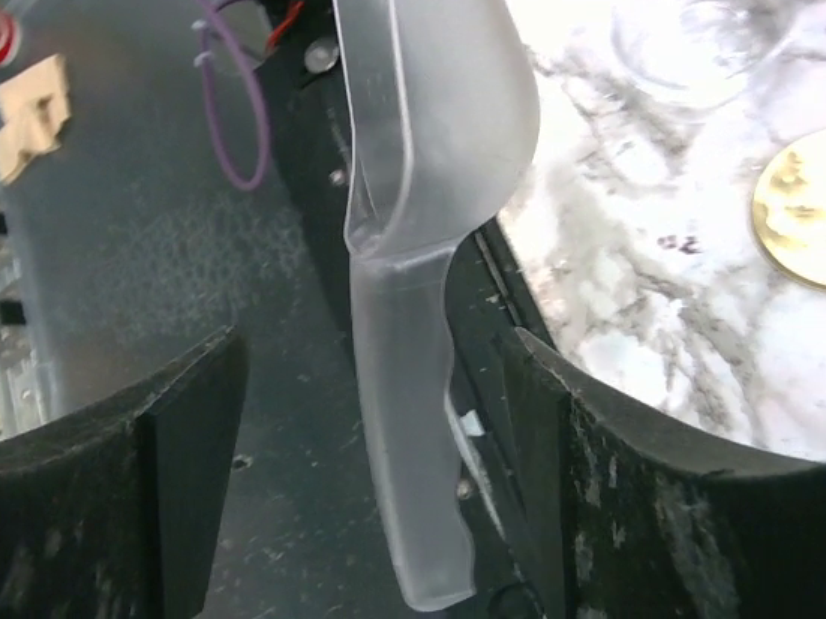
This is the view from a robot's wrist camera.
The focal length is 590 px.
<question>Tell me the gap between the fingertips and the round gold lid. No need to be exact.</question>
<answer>10 in</answer>
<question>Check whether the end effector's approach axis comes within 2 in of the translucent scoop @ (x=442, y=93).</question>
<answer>No</answer>
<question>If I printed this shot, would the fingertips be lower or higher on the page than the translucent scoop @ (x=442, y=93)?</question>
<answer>Lower</answer>
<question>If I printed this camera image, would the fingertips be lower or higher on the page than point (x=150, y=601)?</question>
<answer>Higher</answer>
